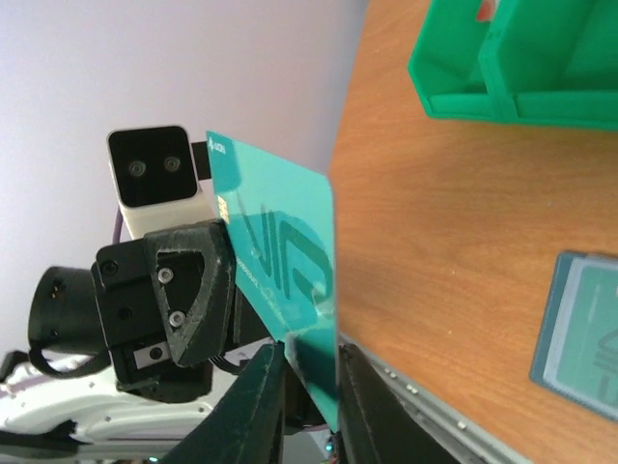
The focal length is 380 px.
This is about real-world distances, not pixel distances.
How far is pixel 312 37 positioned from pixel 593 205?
0.655m

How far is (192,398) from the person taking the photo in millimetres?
308

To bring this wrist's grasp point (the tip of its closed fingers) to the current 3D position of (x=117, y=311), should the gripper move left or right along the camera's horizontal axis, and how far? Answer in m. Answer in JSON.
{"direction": "left", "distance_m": 0.093}

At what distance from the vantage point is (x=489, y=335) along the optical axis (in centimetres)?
33.9

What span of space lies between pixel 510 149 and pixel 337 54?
54.2cm

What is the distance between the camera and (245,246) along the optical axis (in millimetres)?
116

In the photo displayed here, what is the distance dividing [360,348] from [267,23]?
0.627m

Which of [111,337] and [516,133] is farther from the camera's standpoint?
[516,133]

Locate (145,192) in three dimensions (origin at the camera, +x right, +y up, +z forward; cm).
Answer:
(-8.6, 2.0, 20.3)

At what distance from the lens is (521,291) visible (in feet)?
1.049

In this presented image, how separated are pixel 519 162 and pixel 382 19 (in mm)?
446

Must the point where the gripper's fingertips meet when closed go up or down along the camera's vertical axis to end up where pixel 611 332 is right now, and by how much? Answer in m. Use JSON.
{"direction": "down", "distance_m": 0.033}

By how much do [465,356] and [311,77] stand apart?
2.045 feet

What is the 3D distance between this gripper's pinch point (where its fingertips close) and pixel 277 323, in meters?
0.016

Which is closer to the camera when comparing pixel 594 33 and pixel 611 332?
pixel 611 332

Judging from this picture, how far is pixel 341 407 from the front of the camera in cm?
8.1

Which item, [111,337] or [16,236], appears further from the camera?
[16,236]

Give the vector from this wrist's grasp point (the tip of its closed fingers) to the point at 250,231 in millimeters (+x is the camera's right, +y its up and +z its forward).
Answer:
(-17, 33, 14)

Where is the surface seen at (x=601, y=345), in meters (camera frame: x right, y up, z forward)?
(0.195, -0.077, 0.248)

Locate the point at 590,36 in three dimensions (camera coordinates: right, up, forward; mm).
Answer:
(234, 159, 310)

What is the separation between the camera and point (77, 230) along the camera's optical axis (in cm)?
65.6

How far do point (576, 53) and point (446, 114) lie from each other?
121 mm

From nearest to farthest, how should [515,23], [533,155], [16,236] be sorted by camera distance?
1. [515,23]
2. [533,155]
3. [16,236]

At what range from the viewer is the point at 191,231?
0.473ft

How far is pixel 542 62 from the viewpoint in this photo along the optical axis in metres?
0.313

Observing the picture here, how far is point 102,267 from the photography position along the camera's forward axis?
0.182m

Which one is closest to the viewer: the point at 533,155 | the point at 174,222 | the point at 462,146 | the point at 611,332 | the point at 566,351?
the point at 174,222
